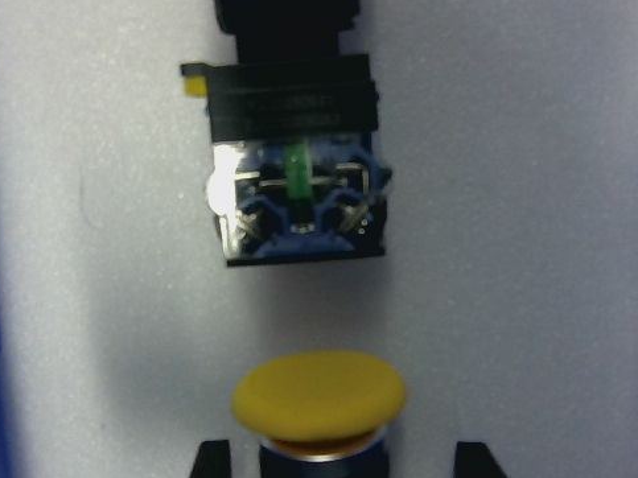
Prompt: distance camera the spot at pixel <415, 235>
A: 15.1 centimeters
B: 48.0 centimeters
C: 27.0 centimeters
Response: A: 15.1 centimeters

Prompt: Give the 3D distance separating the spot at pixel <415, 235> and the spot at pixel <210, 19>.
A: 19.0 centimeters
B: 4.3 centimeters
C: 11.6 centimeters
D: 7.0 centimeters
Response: D: 7.0 centimeters

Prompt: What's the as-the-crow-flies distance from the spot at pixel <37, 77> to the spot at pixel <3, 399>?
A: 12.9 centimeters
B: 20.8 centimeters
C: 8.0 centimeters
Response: C: 8.0 centimeters

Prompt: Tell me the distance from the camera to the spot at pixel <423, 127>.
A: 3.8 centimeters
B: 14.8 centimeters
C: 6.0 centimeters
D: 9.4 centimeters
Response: B: 14.8 centimeters

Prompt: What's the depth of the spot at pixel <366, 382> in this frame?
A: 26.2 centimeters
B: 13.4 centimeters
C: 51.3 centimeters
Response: B: 13.4 centimeters

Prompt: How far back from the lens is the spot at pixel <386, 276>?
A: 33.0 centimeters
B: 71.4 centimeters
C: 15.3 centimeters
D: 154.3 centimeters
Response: C: 15.3 centimeters

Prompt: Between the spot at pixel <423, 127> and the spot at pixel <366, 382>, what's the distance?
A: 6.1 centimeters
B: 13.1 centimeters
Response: A: 6.1 centimeters

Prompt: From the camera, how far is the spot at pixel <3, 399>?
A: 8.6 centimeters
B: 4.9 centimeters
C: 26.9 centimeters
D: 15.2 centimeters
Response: D: 15.2 centimeters

